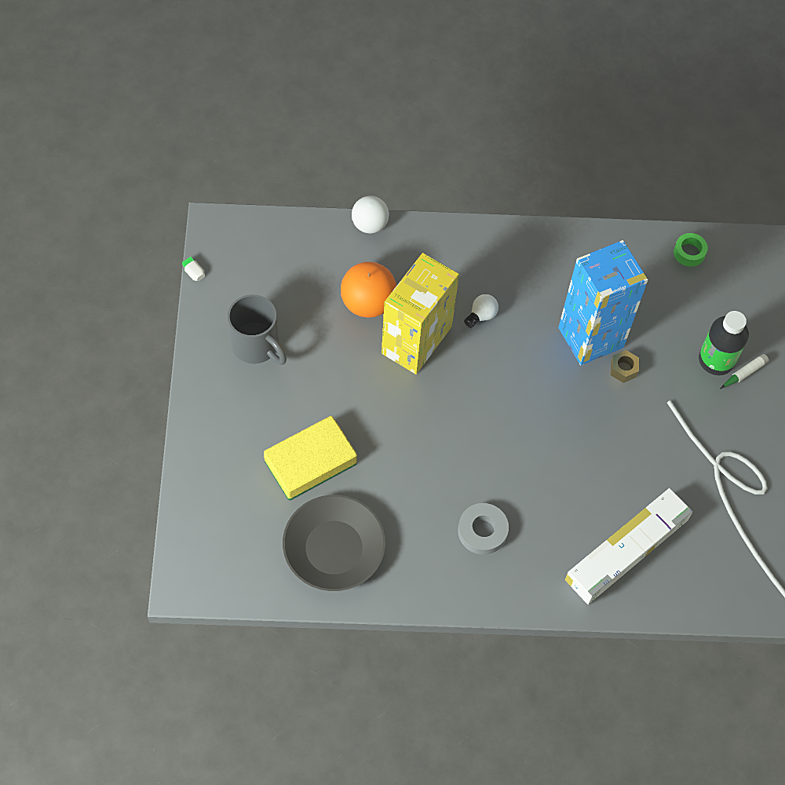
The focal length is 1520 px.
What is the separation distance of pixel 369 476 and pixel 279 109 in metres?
1.655

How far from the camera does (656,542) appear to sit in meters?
2.092

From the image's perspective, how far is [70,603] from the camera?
9.972ft

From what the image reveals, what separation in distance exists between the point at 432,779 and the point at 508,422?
0.996 meters

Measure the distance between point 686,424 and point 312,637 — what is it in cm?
110.0

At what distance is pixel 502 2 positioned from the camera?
12.329 ft

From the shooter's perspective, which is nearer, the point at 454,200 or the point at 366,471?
the point at 366,471

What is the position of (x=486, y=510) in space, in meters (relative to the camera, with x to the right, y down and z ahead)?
(0.130, 0.164, 2.117)

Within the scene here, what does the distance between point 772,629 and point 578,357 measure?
47.6cm

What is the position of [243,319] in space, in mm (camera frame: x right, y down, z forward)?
(-218, -108, 2236)

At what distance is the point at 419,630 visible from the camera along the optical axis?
2081 mm

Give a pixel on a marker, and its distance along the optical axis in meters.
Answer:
(746,370), 2.233 meters

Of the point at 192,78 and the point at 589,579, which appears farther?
the point at 192,78

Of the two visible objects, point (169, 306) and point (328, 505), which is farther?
point (169, 306)

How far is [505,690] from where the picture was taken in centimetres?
298.9

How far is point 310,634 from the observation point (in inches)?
119.17

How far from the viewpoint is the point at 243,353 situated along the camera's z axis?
220.6cm

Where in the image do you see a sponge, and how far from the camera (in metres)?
[310,458], 2.128 metres

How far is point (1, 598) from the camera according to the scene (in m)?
3.039
